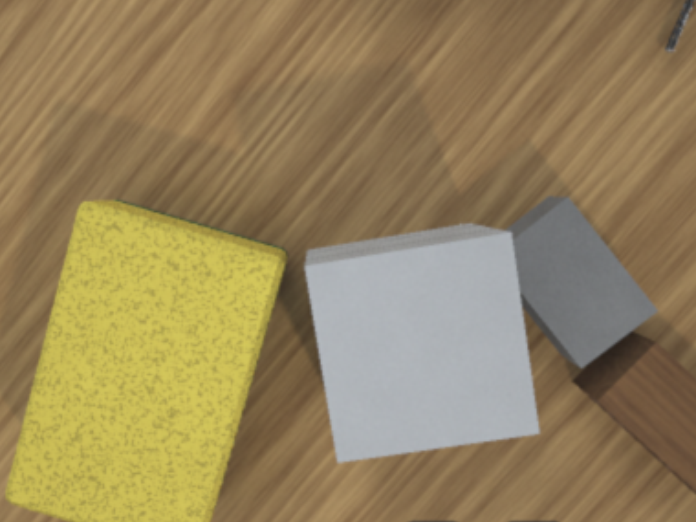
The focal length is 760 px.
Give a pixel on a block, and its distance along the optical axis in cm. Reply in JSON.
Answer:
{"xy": [422, 341], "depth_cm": 21.1}

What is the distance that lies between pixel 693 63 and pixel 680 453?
0.13 m

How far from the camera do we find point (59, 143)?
10.10 inches

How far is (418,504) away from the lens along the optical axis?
274 millimetres

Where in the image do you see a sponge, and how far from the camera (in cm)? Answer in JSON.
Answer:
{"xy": [143, 374], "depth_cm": 22.7}

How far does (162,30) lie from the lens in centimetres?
25.5

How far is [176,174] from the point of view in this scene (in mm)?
259

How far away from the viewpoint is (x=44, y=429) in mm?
228

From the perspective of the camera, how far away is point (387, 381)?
0.21 meters

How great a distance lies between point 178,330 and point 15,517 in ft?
0.36

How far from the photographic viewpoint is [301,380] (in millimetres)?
268

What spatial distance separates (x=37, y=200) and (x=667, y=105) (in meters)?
0.22

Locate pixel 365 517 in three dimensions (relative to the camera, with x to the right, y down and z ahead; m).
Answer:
(0.006, 0.092, 0.273)

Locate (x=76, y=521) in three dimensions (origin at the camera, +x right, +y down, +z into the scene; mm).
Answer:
(-85, 82, 231)

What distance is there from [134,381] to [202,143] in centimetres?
8.5

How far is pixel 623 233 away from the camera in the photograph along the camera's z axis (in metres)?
0.27
